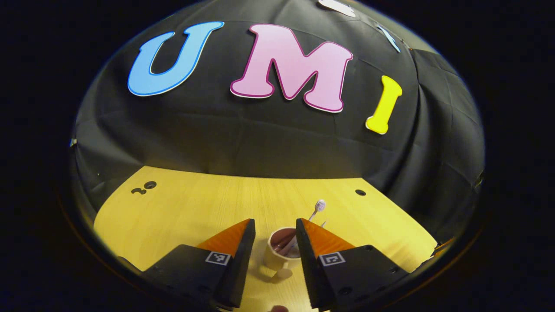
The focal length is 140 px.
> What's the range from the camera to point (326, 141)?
48.1 cm
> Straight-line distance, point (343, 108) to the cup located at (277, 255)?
50.0 cm
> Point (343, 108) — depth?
41.7 cm
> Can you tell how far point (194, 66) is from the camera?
24.8 cm
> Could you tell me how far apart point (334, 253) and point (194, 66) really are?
48.7 cm
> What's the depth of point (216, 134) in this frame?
40.0 cm
